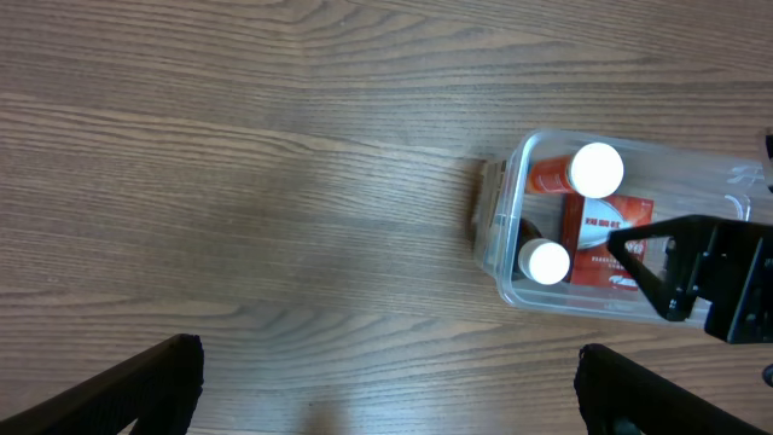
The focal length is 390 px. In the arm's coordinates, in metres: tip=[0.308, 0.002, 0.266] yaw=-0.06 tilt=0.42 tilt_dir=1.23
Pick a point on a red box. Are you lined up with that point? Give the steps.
Red box: pixel (594, 216)
Spot straight below the gripper: (349, 238)
Error right in the picture ≈ 0.219 m
Error up in the picture ≈ 0.024 m
Picture right, in the arm's axes = (cos(yaw), sin(yaw)) = (cos(-0.06), sin(-0.06)) = (0.998, -0.060)
Picture up, in the arm's axes = (-sin(yaw), cos(yaw)) = (0.060, 0.998)
Move = error right × picture right + error up × picture up = 0.219 × (0.998, -0.060) + 0.024 × (0.060, 0.998) = (0.220, 0.011) m
New position = tip + move = (0.308, 0.002) + (0.220, 0.011) = (0.528, 0.013) m
Distance to move = √(0.220² + 0.011²) = 0.220 m
Lined up (within 0.02 m)? 0.220 ≥ 0.02, so no
